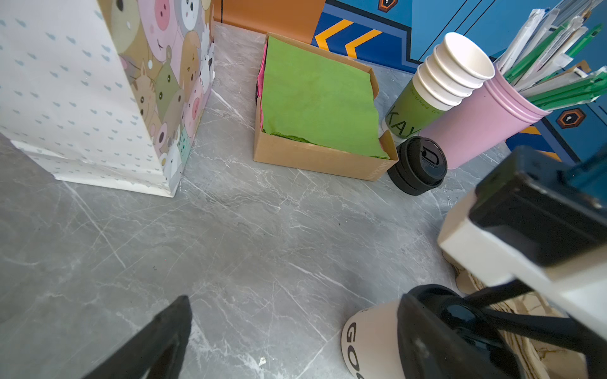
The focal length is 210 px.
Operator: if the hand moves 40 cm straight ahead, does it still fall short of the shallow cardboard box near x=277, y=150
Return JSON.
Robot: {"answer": false}
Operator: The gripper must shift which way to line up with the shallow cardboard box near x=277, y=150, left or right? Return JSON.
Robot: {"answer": "left"}
